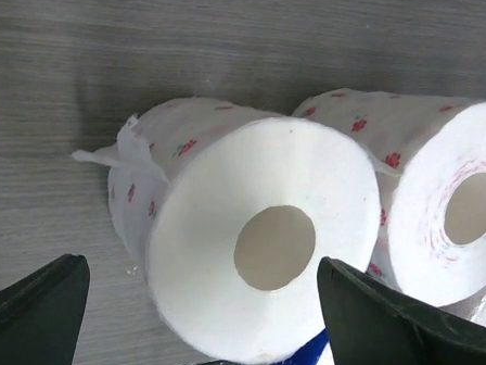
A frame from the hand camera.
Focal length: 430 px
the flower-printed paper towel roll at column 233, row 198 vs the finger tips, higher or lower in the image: higher
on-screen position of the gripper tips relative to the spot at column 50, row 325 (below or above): above
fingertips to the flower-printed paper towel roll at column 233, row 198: 3cm
